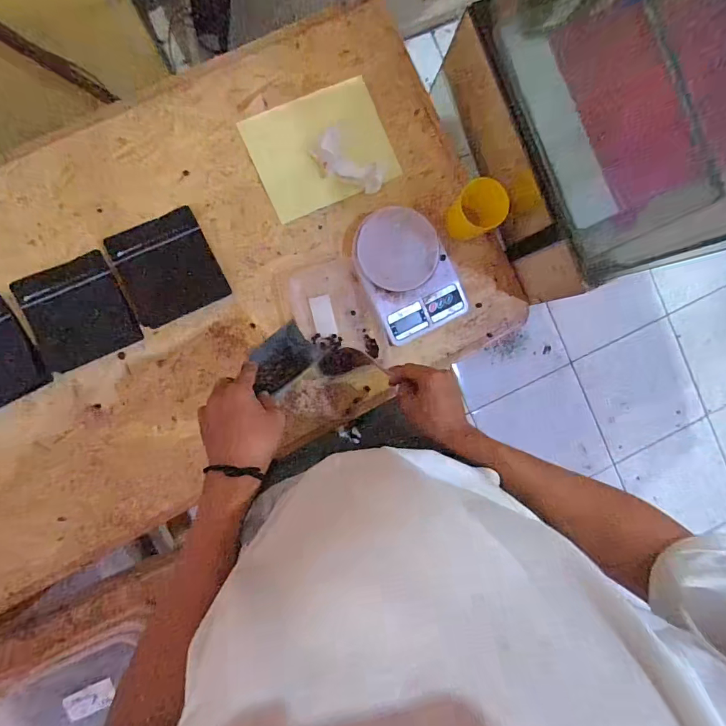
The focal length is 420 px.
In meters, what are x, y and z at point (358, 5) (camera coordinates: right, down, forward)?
(-0.007, -0.563, 0.667)

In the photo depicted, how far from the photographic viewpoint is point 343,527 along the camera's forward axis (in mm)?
311

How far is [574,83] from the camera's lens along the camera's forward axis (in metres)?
0.543

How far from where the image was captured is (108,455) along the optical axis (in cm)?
64.0

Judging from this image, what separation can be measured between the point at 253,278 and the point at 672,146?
569mm

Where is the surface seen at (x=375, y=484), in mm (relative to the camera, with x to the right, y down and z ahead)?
(10, 98, 341)

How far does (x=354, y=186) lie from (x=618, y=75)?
360 millimetres

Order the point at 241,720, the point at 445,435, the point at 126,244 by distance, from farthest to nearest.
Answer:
the point at 126,244
the point at 445,435
the point at 241,720

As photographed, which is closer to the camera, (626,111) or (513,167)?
(626,111)

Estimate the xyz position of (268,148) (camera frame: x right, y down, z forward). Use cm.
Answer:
(-14.0, -31.9, 62.8)

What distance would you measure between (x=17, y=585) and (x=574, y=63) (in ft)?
3.500

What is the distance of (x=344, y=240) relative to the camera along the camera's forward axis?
668 mm

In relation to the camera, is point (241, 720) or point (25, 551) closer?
point (241, 720)

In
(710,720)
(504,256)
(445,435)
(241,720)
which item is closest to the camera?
(710,720)

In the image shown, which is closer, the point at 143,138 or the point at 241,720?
the point at 241,720

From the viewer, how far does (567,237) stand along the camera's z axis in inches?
22.68

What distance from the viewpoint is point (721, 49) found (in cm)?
42.3

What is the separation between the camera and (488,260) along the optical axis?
676mm

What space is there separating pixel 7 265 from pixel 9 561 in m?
0.441

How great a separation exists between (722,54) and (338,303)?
1.685ft

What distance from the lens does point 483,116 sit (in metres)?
0.700

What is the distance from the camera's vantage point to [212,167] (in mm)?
645

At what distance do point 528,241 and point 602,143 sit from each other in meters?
0.152
